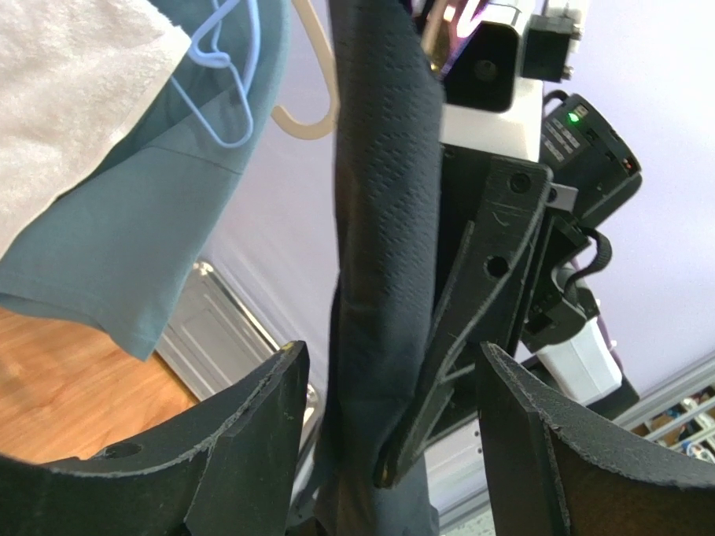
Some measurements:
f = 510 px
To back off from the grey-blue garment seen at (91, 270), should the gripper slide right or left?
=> Right.
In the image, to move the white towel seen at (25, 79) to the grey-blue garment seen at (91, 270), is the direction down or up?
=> Down.
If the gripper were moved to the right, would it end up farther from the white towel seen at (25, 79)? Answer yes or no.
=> Yes.
